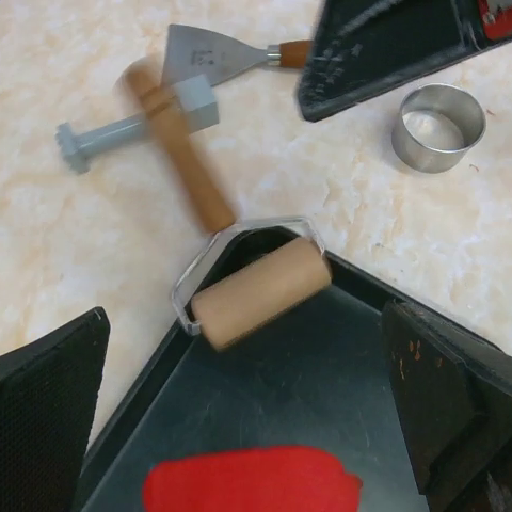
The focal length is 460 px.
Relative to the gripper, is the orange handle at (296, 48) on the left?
no
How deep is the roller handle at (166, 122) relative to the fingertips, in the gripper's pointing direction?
I'd say 0.163 m.
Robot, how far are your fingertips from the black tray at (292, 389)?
Looks like 0.215 m.
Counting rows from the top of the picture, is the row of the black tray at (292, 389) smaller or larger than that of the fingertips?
The row number is larger for the black tray at (292, 389).
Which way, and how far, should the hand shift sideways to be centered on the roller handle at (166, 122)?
0.052 m to the left to line up with the roller handle at (166, 122).
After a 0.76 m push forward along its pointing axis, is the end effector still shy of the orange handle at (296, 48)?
no
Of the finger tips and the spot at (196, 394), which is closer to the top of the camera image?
The finger tips are closer to the top edge than the spot at (196, 394).
